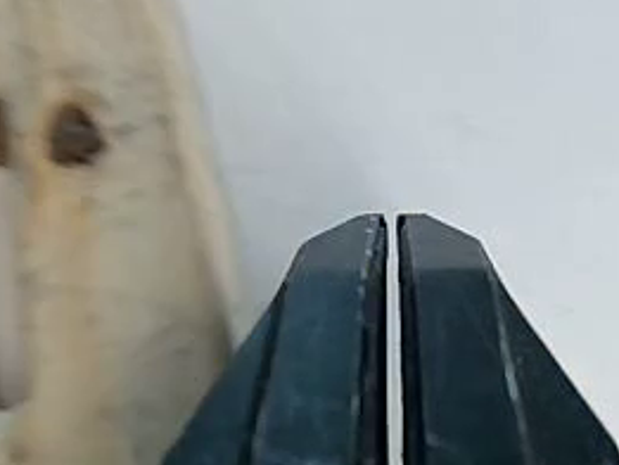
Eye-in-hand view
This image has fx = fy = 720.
Depth estimate for pixel (361,354), please. (in inches)
2.6 in.
Depth estimate for pixel (126,134), please. (in inches)
3.9 in.
Depth estimate for pixel (321,264), please. (in inches)
3.0 in.
Depth estimate for pixel (314,304), please. (in inches)
2.8 in.
Depth estimate for pixel (219,406), please. (in inches)
2.5 in.
Depth estimate for pixel (115,252), please. (in inches)
3.6 in.
